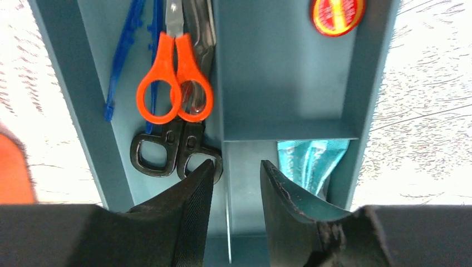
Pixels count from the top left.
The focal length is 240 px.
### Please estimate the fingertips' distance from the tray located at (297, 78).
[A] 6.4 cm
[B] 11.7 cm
A

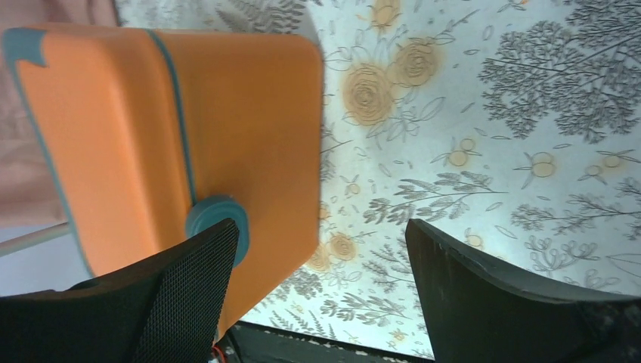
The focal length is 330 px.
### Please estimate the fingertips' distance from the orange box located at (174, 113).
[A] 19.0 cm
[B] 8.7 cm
B

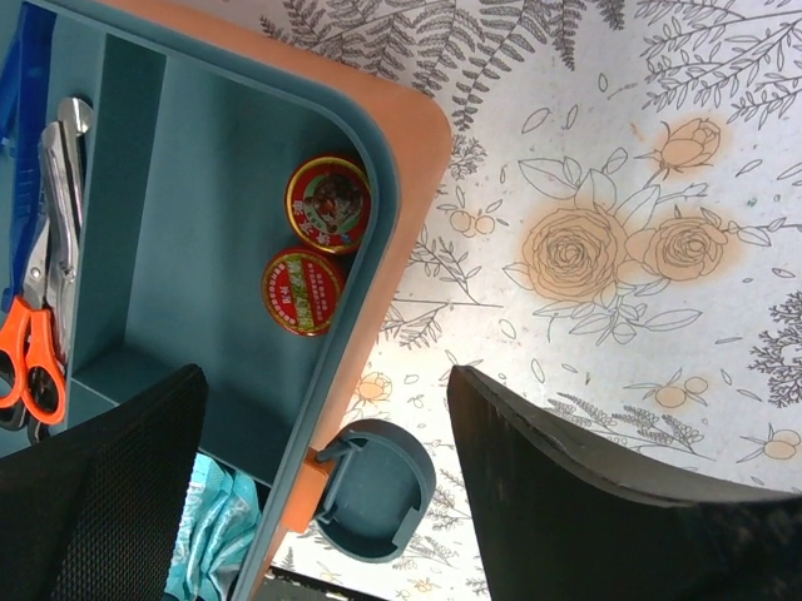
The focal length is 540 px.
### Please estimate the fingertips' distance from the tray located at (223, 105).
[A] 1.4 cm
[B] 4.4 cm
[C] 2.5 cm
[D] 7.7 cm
D

